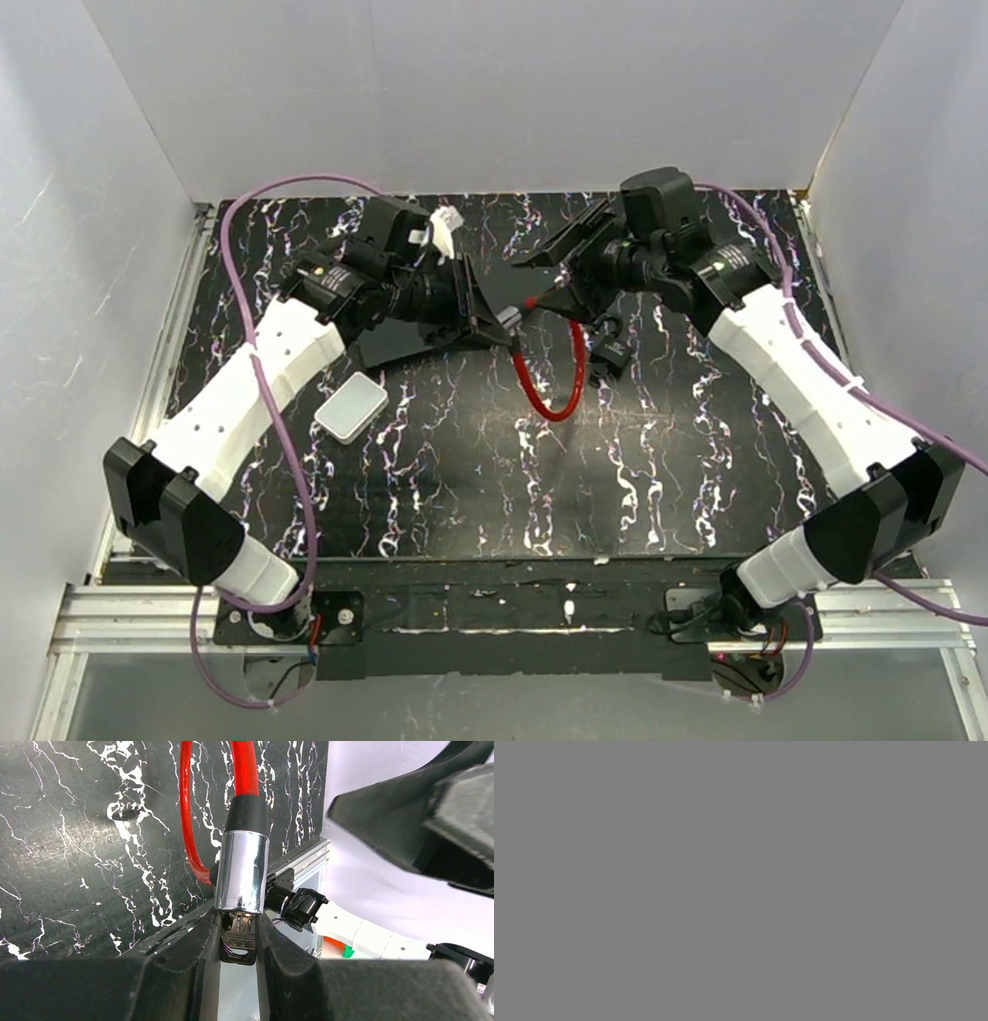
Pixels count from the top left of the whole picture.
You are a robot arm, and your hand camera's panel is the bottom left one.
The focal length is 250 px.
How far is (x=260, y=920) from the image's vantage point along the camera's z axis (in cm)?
11.8

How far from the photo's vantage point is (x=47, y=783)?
25.7 cm

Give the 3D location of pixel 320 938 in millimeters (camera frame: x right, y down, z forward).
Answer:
(314, 221, 1011)

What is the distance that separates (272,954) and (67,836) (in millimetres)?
302

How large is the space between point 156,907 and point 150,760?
21.6cm

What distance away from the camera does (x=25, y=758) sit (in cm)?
24.0

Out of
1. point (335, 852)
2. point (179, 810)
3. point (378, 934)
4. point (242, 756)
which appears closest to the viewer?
point (242, 756)

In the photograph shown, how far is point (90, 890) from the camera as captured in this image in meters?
0.32

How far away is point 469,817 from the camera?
75 millimetres

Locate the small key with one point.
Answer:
[239, 942]

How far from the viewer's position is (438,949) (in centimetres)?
39.5

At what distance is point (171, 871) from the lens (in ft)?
1.32

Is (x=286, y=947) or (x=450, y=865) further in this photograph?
(x=450, y=865)

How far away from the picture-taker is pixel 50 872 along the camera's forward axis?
0.28m

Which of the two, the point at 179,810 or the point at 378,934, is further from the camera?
the point at 378,934

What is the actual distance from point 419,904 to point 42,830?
2.604 feet

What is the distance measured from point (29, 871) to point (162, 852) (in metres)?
0.16

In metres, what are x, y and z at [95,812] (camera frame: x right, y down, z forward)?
(-0.175, -0.084, 0.297)
